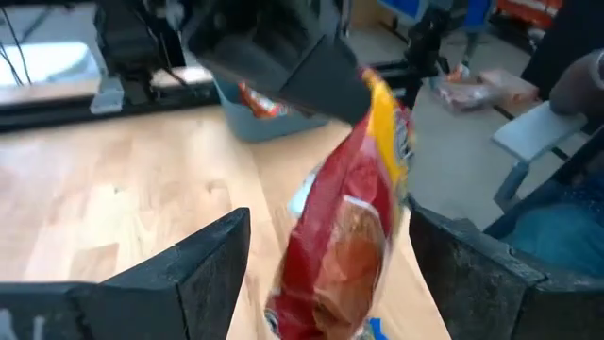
Depth to pixel 222,249, please. (in millimeters) Return JSON. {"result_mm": 79}
What's the range from the camera to pixel 520,154 in millimeters? Return JSON. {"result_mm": 631}
Give the 3D distance separating pixel 520,154 and pixel 345,290. (in millimeters) Return JSON. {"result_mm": 696}
Is the separation between pixel 528,46 and the camera under 6000 millimetres? Return JSON. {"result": true}
Estimate depth: pixel 345,290. (in millimeters) Return JSON. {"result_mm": 94}
How far is pixel 222,249 away from pixel 518,243 in millimeters? Return JSON. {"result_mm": 707}
